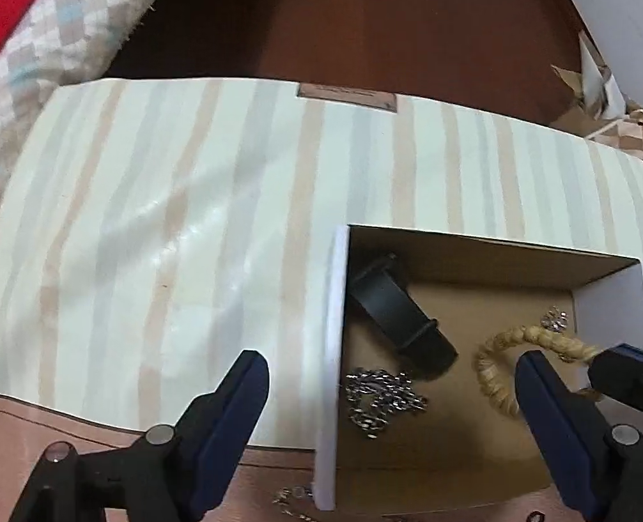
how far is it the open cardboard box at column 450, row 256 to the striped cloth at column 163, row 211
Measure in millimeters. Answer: They're about 170 millimeters apart.
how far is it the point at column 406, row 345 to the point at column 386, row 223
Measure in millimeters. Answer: They're about 93 millimeters apart.
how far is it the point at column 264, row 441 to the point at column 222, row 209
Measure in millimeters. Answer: They're about 135 millimeters apart.
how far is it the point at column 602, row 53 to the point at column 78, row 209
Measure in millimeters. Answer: They're about 1324 millimeters apart.
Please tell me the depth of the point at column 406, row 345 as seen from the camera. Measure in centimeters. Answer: 16.6 centimeters, roughly.
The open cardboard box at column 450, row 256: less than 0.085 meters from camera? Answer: no
